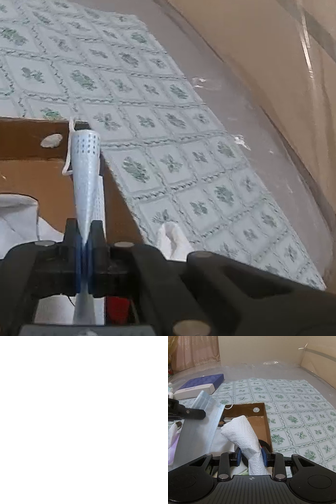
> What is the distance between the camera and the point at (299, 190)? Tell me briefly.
Close to 94.1 centimetres.
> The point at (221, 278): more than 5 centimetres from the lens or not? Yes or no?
yes
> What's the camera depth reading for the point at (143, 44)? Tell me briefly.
Somewhere near 83.3 centimetres.
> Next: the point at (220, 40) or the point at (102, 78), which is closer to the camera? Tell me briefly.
The nearer one is the point at (102, 78).
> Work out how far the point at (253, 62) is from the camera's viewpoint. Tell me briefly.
I'd say 113.9 centimetres.
